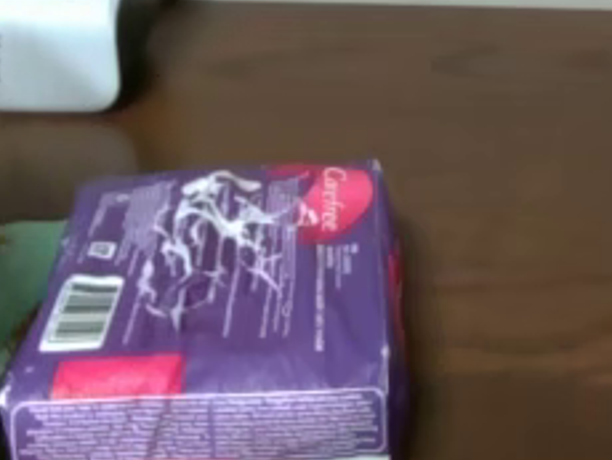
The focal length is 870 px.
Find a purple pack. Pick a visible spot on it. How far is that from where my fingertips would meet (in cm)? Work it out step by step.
Where the fingertips would meet: at (421, 451), depth ≈ 9.5 cm
Purple pack: at (203, 394), depth ≈ 24.2 cm
Ahead = object depth − fingertip depth = 24.2 − 9.5 = 14.7 cm
Right of the fingertips ≈ -6.2 cm
Down from the fingertips ≈ 3.8 cm
Straight-line distance = √(ahead² + right² + down²) = √(14.7² + (-6.2)² + 3.8²) = 16.4 cm
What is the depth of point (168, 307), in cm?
26.7
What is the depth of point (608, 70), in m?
0.524
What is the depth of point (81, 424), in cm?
24.2
